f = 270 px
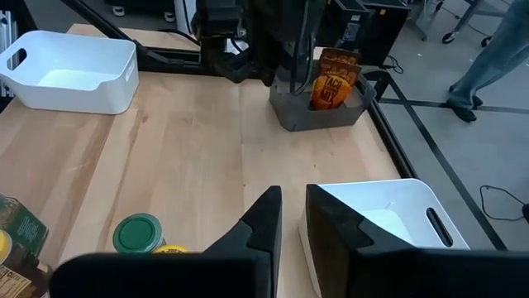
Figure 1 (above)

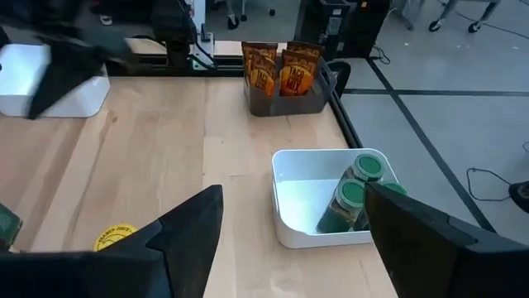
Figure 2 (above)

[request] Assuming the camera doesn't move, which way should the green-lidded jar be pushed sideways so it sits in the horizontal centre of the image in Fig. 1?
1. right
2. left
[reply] 1
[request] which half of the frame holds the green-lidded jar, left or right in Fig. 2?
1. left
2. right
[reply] 2
